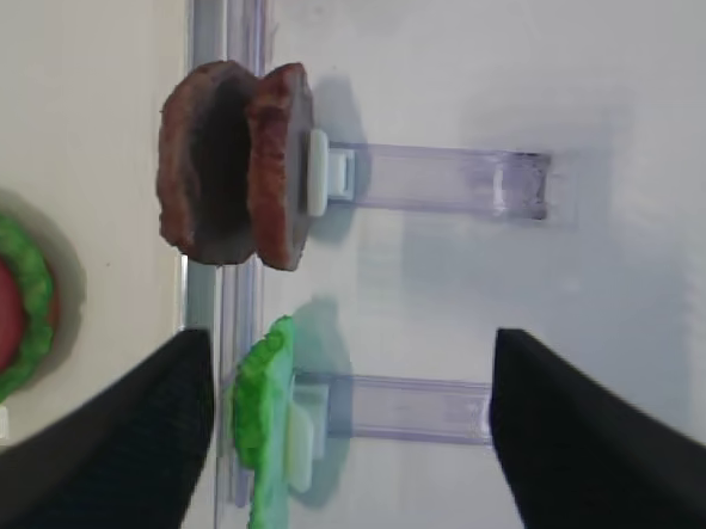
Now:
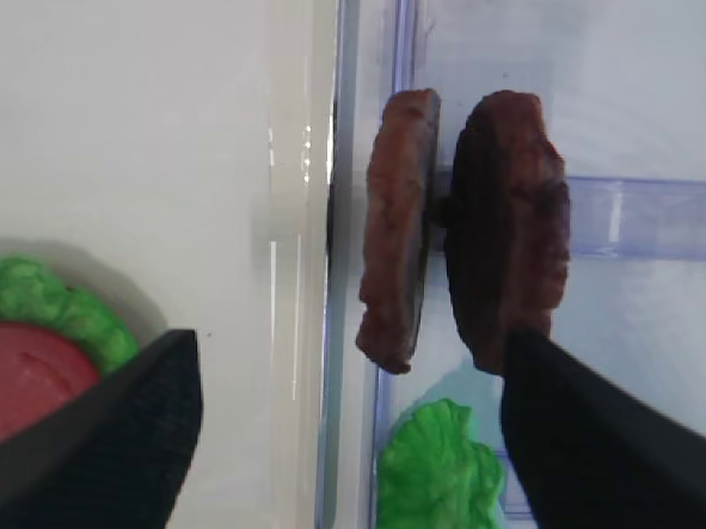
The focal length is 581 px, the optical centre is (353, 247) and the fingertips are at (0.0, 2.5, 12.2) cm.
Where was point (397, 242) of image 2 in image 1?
[171, 150]
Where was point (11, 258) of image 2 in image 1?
out of view
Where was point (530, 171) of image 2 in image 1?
[261, 101]
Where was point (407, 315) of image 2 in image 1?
[186, 204]
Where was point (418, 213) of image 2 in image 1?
[185, 130]
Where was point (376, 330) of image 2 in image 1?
[167, 217]
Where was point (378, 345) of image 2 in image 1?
[170, 229]
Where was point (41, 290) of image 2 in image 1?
out of view
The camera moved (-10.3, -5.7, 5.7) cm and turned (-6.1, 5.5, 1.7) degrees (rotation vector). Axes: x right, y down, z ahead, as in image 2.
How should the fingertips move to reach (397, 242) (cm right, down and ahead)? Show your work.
Match in image 1: (171, 150)
Lens distortion: small
Corrected for the turn = (171, 150) rotated by (6.1, -5.5, -1.7) degrees = (98, 87)
Disparity in x = 98 - 397 = -299 px
Pixels from centre = 98 - 353 = -255 px
Depth = (focal length * move right - pixels from centre * move ahead) / disparity = (581 * (-10.3) - (-255) * 5.7) / (-299) = (-5984.3 - (-1453.5)) / (-299) = -4530.8 / (-299) = 15.2 cm
Right of the camera = (x - centre x) * depth / focal length = (397 - 353) * 15.2 / 581 = 1.2 cm
Down from the camera = (y - centre y) * depth / focal length = (242 - 247) * 15.2 / 581 = -0.1 cm
Offset = (right, down, depth) - fingertips = (1.2, -0.1, 15.2) - (0.0, 2.5, 12.2) = (1.2, -2.6, 3.0) cm
Is that point where the fingertips would close? no
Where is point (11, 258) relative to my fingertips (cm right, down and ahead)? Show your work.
Match in image 1: out of view, so can't triangulate
Estimated depth ~ 21.8 cm
Right of the camera = (x - centre x) * depth / focal length = (11 - 353) * 21.8 / 581 = -12.8 cm
Down from the camera = (y - centre y) * depth / focal length = (258 - 247) * 21.8 / 581 = 0.4 cm
Offset = (right, down, depth) - fingertips = (-12.8, 0.4, 21.8) - (0.0, 2.5, 12.2) = (-12.8, -2.1, 9.6) cm
Is that point where the fingertips would close? no
